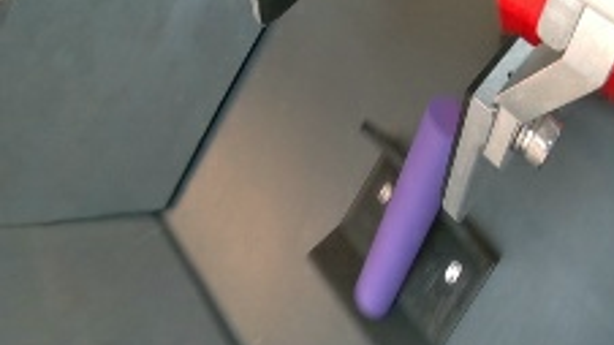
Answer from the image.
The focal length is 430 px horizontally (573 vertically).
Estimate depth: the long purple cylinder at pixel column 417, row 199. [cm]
27.8 centimeters

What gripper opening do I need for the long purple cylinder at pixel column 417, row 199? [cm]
2.8 centimeters

